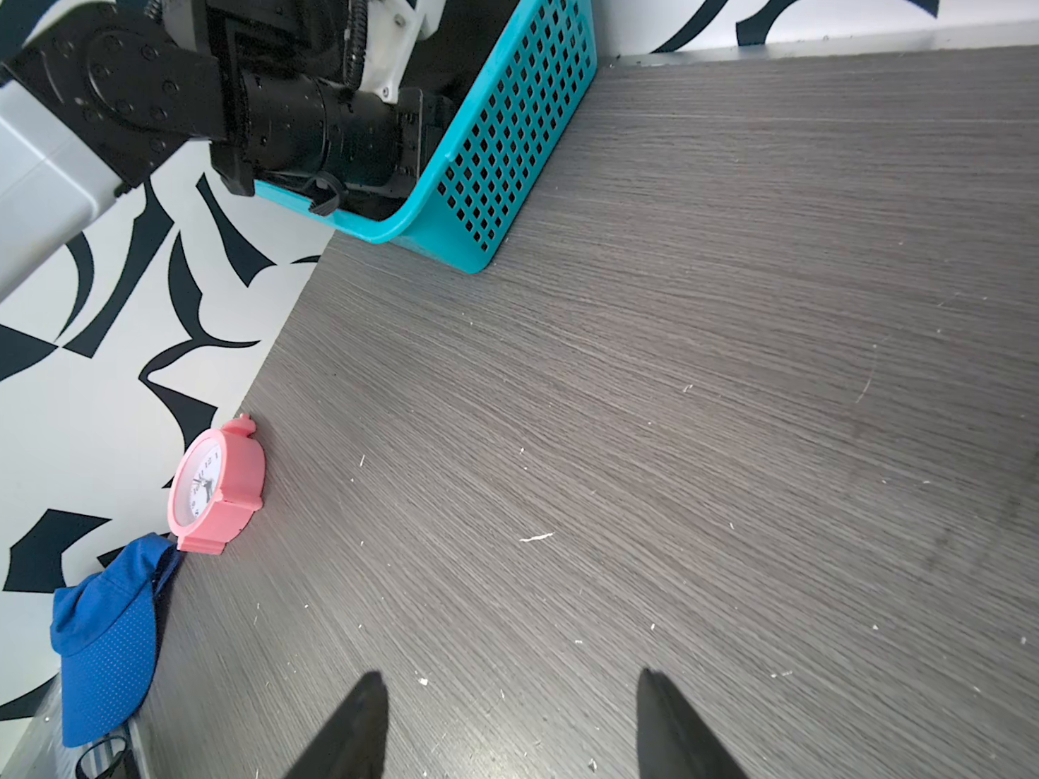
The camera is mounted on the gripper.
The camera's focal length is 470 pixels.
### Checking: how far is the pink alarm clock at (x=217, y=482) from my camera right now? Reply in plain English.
The depth is 452 mm.

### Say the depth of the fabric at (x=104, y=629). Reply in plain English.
The camera is 484 mm from the fabric at (x=104, y=629).

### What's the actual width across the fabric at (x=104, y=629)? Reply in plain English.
roughly 104 mm

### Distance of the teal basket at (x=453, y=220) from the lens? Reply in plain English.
333 mm.

